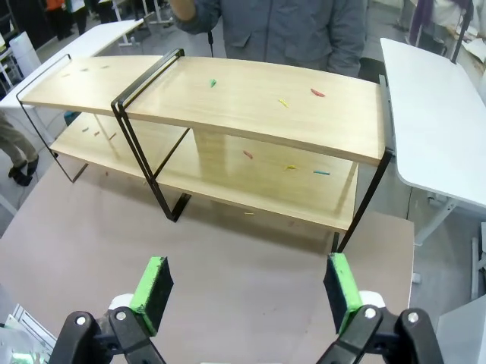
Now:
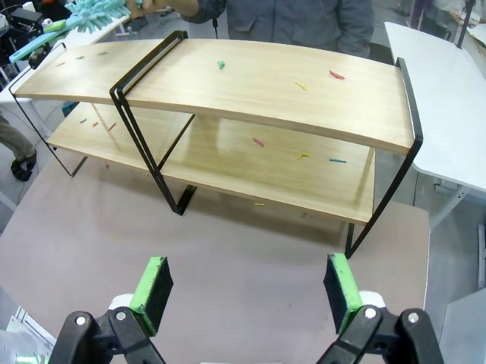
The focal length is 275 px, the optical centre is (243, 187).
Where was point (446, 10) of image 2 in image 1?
[443, 26]
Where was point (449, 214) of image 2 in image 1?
[441, 227]
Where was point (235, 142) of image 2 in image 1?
[227, 154]
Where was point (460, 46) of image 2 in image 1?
[455, 61]
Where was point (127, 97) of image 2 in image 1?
[127, 110]
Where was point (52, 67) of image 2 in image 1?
[58, 78]
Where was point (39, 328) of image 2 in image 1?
[36, 327]
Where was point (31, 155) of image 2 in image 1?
[33, 160]
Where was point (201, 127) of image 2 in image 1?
[195, 140]
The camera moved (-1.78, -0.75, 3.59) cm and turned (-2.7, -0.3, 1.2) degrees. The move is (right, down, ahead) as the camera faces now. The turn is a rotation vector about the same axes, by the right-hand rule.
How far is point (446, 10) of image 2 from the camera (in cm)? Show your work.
Match in image 1: (443, 26)
Lens distortion: too large to triangulate
Depth ~ 150.8 cm
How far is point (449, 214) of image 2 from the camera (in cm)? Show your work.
Match in image 1: (441, 227)
Lens distortion: too large to triangulate
Depth ~ 135.5 cm
